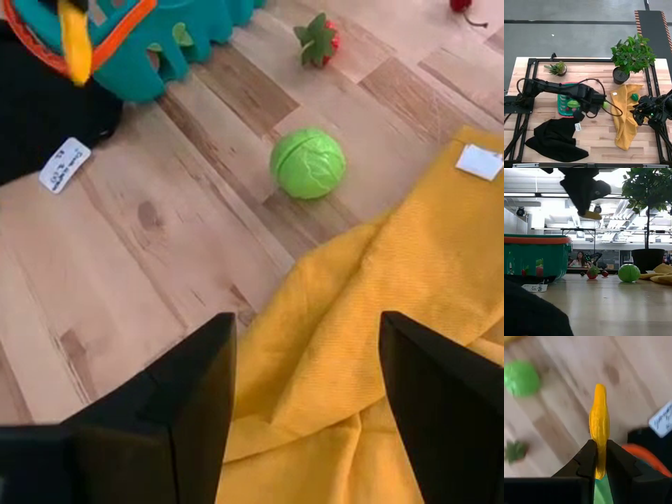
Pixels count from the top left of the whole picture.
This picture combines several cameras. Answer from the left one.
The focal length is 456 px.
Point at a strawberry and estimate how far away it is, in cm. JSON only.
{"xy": [313, 39], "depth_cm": 36.0}
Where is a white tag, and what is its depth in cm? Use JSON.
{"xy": [66, 165], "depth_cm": 40.8}
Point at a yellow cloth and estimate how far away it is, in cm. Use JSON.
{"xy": [487, 266], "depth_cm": 26.9}
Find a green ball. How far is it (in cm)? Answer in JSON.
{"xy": [307, 162], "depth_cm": 30.5}
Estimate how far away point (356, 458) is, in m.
0.26
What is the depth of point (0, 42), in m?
0.47
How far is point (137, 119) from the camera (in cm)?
41.3
